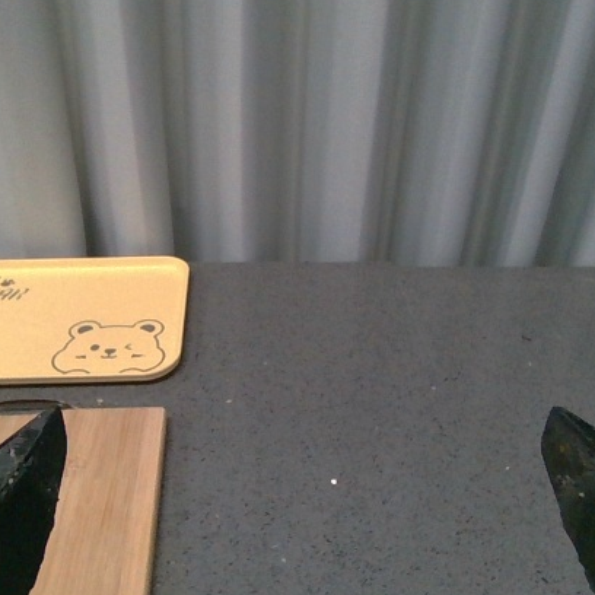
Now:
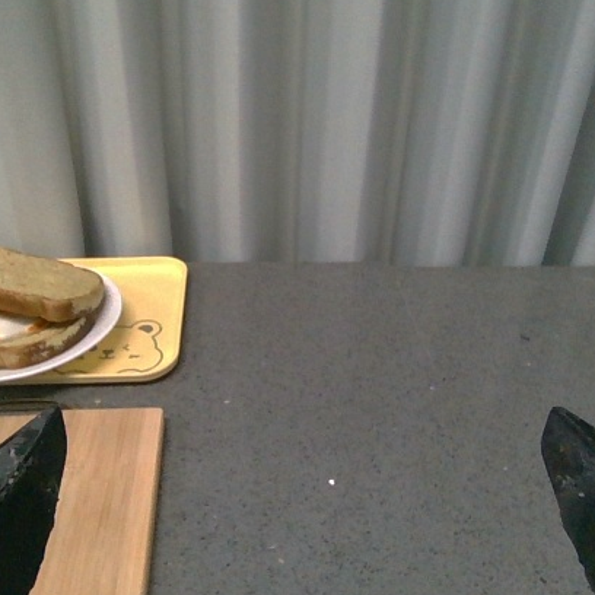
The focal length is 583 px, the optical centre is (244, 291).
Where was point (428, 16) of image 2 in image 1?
[430, 17]
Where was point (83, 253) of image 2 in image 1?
[85, 251]
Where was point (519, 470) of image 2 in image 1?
[521, 470]
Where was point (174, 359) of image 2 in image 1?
[176, 358]
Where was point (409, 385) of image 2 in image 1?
[410, 385]
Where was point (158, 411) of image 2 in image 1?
[160, 411]
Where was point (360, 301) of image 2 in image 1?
[362, 301]
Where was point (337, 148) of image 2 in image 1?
[339, 148]
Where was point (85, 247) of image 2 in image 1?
[87, 245]
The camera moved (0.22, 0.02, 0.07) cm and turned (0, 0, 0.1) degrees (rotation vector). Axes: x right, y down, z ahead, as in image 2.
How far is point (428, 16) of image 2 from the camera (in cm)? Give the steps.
In image 1: (430, 17)
Lens distortion: small
With the camera's turn undone = (430, 17) rotated by (0, 0, -0.1) degrees = (430, 17)
Shift in x = 430 - 428 = 2 px, too small to triangulate
Depth: about 62.3 cm
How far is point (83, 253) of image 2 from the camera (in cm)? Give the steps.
In image 1: (85, 251)
Lens distortion: small
With the camera's turn undone = (85, 251) rotated by (0, 0, -0.1) degrees = (85, 251)
Shift in x = 85 - 83 = 2 px, too small to triangulate
Depth: about 75.5 cm
